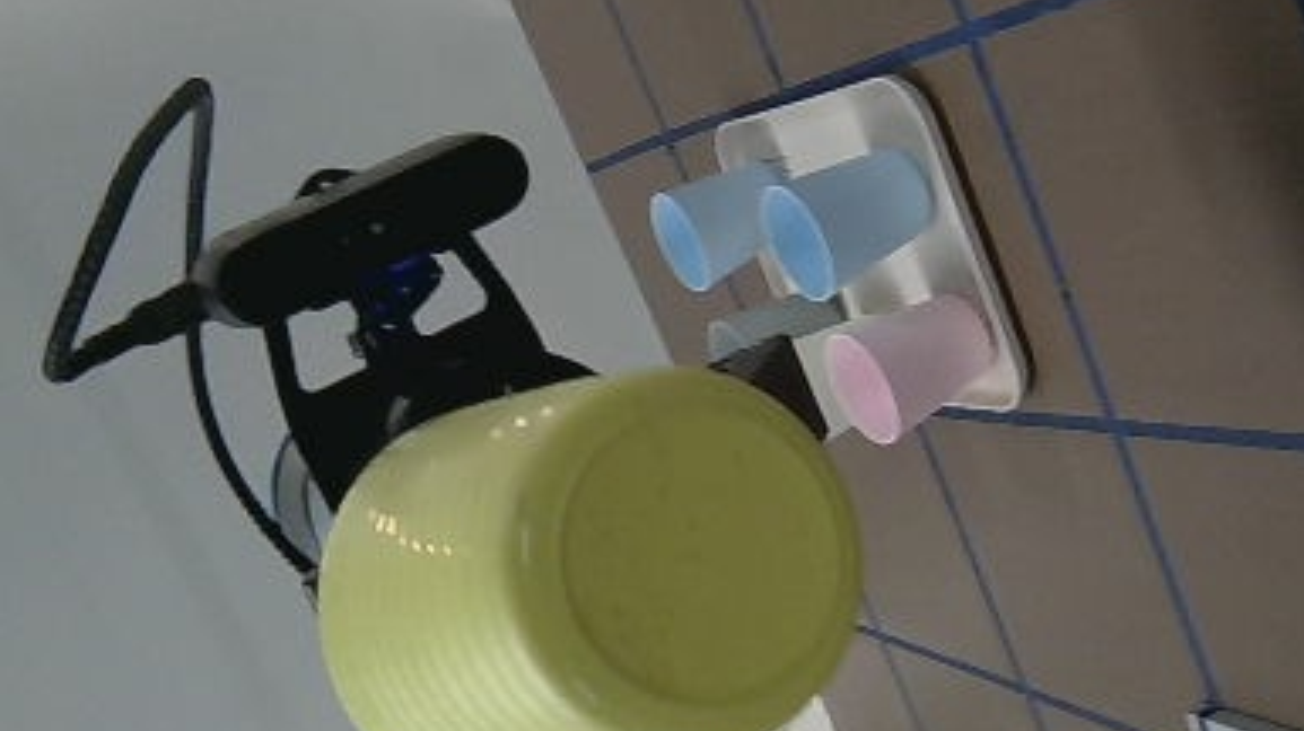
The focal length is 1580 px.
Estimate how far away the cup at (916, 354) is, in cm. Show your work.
Actual span ≈ 9.9 cm
Endpoints: (842, 401), (980, 315)
Span in pixels = √((980 − 842)² + (401 − 315)²) = 163 px
Depth = focal length × actual span ÷ span in pixels = 1580 × 9.9 ÷ 163 = 96.0 cm
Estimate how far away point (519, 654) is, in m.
0.29
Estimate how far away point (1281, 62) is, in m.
0.66
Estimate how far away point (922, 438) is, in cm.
114.3
